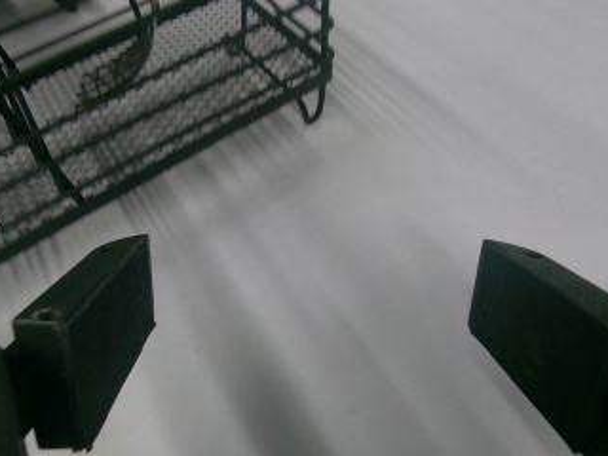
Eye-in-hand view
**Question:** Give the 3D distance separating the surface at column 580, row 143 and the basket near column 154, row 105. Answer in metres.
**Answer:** 0.186 m

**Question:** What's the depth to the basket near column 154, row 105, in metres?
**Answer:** Its depth is about 0.193 m.

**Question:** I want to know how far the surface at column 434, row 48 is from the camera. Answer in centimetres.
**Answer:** It's about 20.8 cm away.

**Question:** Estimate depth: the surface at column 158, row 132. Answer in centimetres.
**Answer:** 18.3 cm, roughly.

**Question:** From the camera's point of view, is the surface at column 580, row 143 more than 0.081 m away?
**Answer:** yes

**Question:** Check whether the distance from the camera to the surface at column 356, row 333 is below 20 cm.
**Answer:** yes

